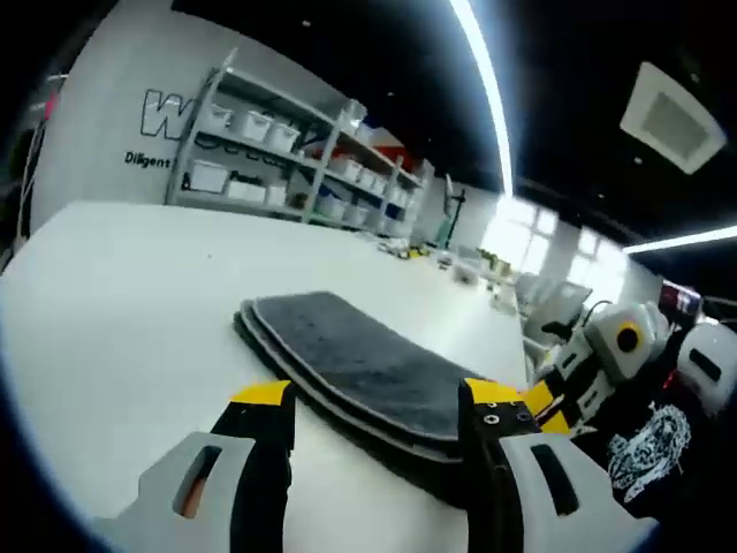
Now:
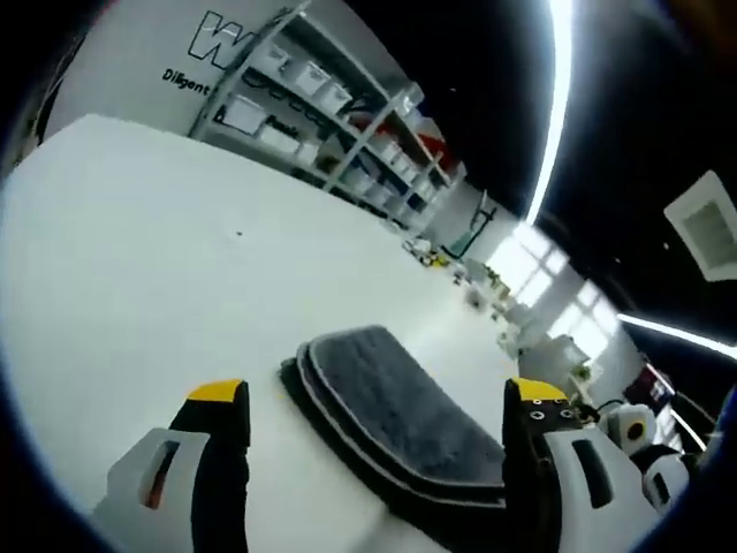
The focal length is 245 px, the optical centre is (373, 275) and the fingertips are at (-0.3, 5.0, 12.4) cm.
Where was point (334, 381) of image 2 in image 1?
[287, 336]
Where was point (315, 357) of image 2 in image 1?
[260, 313]
